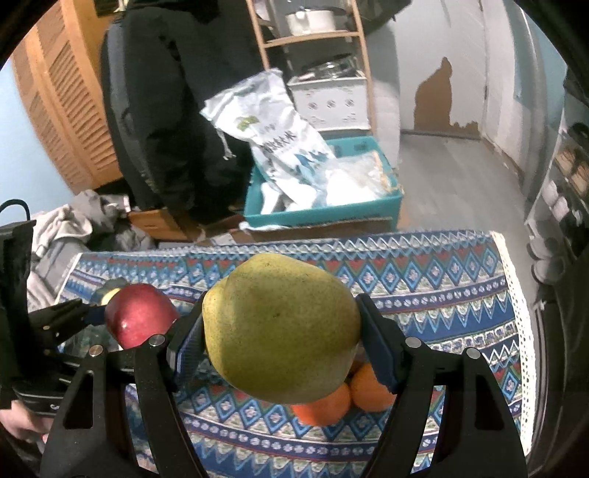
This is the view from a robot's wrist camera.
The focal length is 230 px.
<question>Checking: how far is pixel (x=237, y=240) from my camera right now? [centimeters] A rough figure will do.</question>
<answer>76</answer>
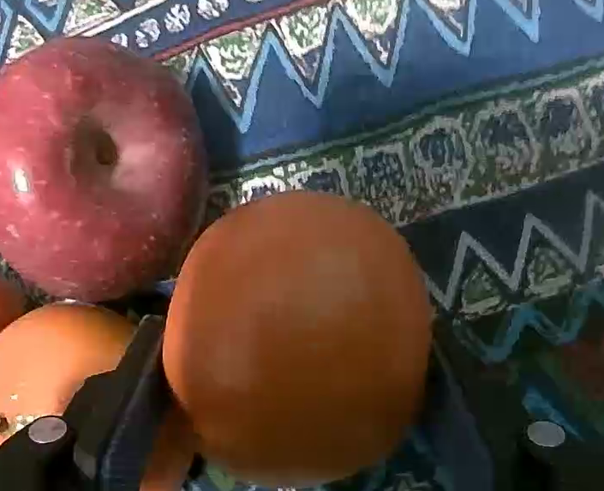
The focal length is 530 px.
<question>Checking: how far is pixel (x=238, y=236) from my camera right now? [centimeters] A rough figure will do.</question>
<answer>10</answer>
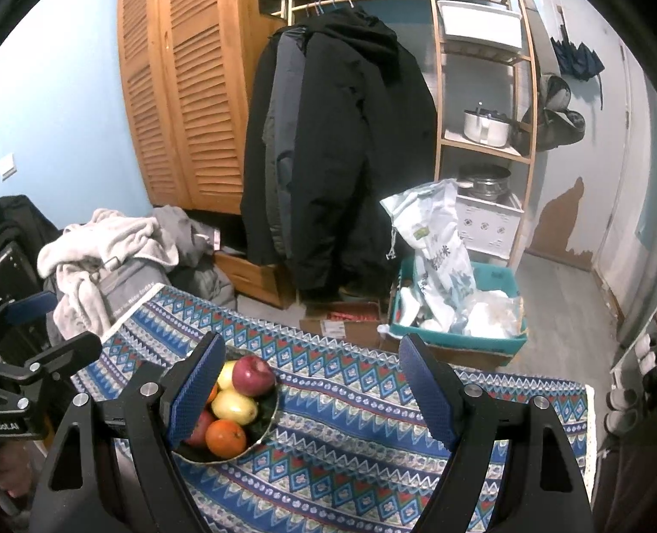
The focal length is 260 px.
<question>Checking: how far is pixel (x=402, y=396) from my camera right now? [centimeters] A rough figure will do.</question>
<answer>41</answer>
